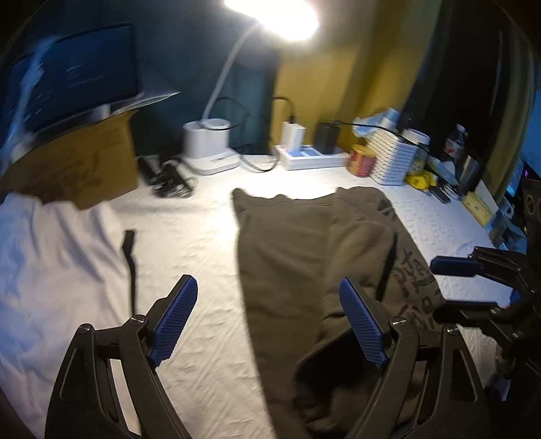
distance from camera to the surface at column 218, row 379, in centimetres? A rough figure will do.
Looks like 14 cm.
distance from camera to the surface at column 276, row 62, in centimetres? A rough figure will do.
Looks like 31 cm.
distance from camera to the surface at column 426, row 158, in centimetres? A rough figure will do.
Looks like 42 cm.
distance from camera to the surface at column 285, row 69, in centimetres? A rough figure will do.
Looks like 32 cm.
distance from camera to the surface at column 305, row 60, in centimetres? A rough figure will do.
Looks like 30 cm.
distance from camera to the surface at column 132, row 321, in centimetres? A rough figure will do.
Looks like 6 cm.
